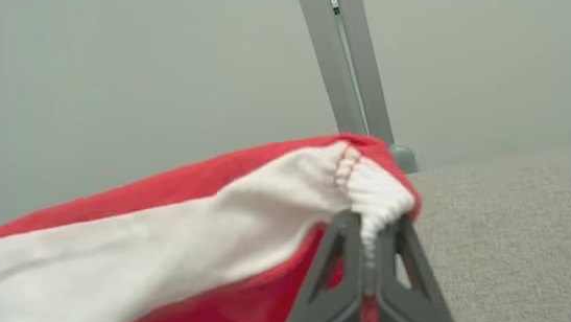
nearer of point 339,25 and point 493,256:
point 493,256
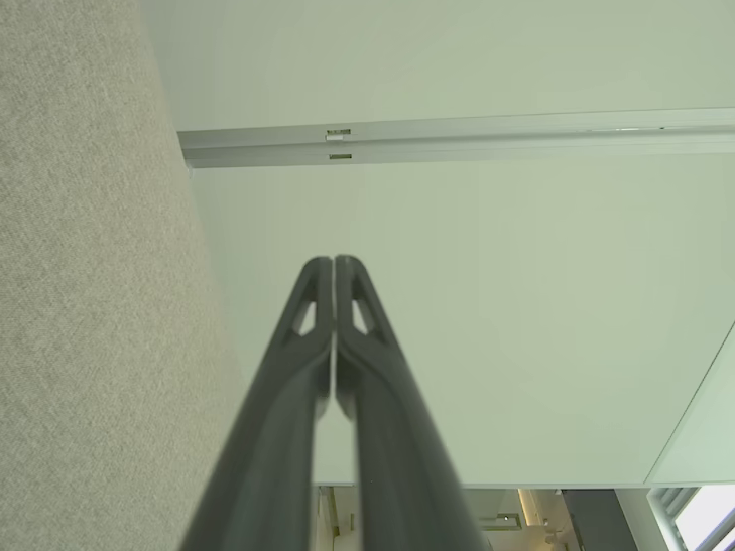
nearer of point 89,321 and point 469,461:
point 89,321
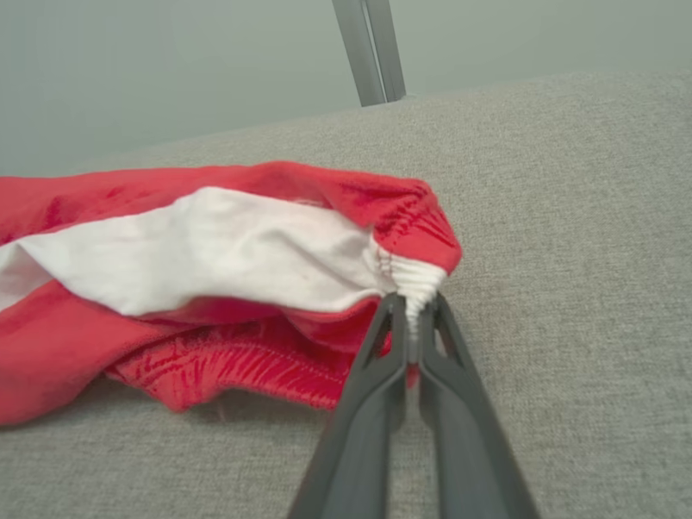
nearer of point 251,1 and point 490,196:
point 490,196
